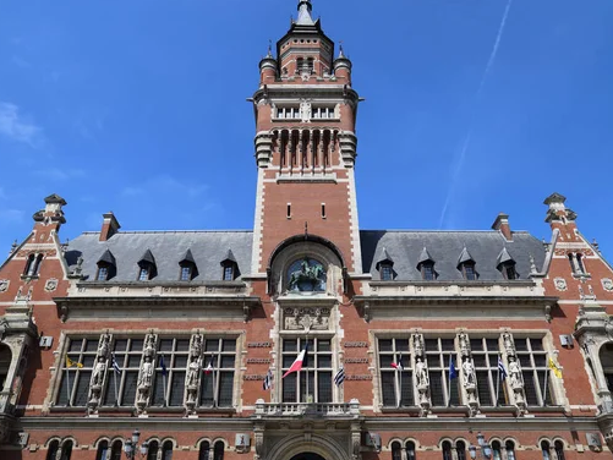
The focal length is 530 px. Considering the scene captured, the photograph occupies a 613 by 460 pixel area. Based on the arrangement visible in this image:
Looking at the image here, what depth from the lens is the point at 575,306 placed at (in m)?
32.0

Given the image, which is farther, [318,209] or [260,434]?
[318,209]

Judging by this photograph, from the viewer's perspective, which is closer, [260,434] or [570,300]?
[260,434]

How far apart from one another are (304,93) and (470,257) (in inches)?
669

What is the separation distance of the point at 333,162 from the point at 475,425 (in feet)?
62.8

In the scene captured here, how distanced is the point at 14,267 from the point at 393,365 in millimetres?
24114

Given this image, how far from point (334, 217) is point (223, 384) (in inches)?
498

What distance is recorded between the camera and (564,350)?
1204 inches

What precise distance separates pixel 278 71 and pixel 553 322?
93.7ft

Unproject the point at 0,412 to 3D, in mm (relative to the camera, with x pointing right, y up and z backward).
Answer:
(-15732, -9405, -27562)

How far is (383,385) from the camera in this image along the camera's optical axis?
97.4 ft

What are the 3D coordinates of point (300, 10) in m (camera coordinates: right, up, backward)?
(-0.58, 20.88, -50.62)

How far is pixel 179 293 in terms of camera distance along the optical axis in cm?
3234

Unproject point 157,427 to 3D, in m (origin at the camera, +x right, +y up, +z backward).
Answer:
(-7.84, -10.37, -28.10)

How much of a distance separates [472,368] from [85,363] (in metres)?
22.0

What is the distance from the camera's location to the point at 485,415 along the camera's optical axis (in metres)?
28.4

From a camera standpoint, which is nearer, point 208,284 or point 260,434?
point 260,434

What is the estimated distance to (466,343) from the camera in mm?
30534

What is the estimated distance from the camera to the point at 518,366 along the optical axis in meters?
29.6

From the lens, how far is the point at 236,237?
38.2 meters

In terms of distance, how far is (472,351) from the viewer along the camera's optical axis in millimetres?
30643
